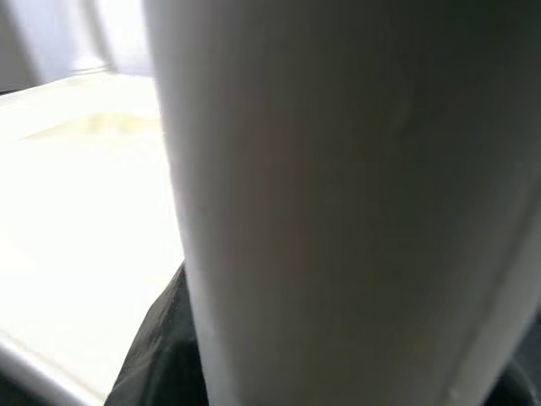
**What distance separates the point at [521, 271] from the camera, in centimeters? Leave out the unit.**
8.0

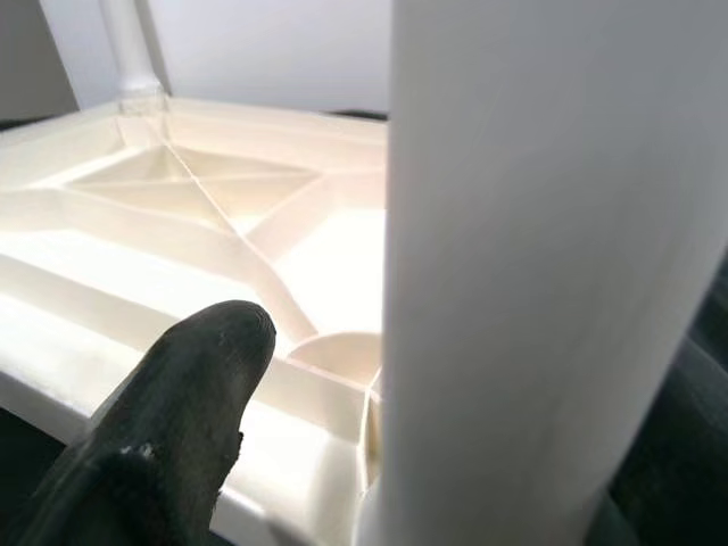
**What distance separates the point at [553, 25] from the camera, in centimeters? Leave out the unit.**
5.0

